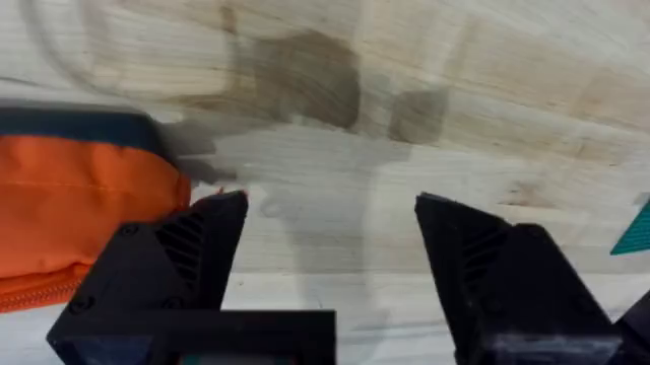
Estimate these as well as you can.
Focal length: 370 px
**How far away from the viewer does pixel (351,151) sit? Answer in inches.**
Depth: 10.1 in.

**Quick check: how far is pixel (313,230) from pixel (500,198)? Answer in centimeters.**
Somewhere around 16.9 cm.

